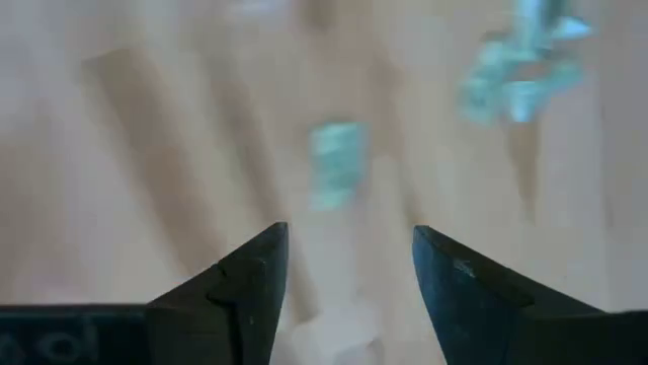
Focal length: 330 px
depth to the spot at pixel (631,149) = 10.8 inches
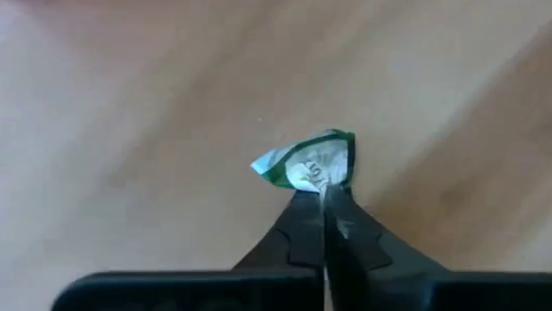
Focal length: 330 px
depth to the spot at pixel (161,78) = 4.5 inches
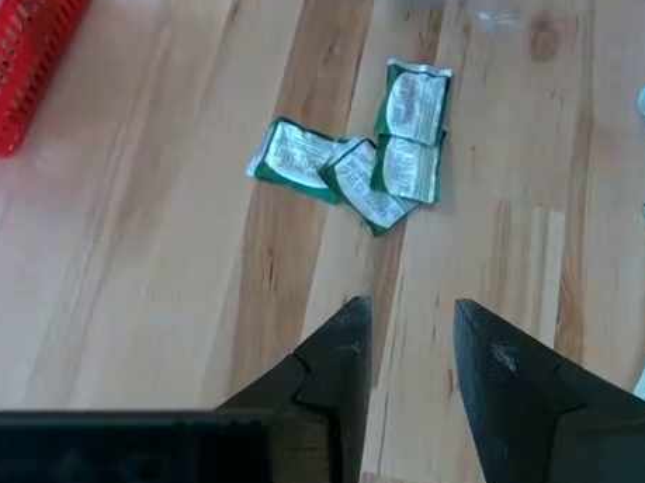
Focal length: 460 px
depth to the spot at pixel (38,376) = 9.8 inches
